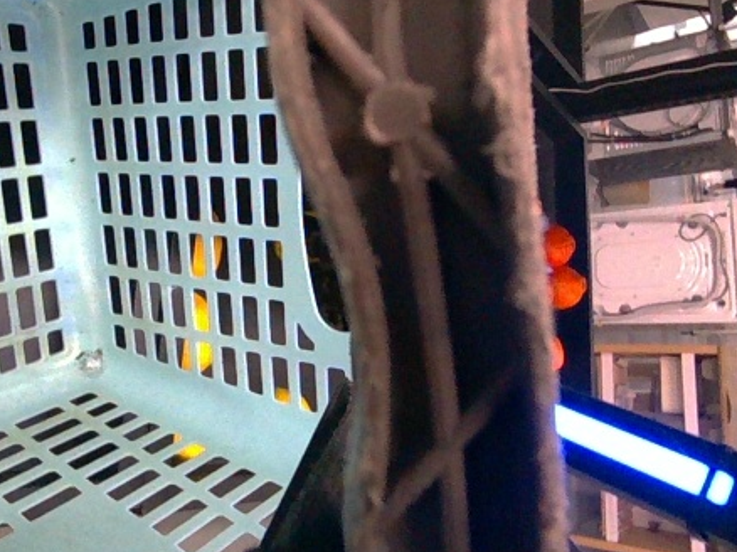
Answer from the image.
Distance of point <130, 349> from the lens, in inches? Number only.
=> 13.5
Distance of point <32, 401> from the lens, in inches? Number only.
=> 12.7
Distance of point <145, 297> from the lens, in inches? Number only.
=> 12.9
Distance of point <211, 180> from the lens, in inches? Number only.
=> 11.6
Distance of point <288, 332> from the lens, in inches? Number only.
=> 11.2
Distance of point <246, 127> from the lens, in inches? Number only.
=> 10.8
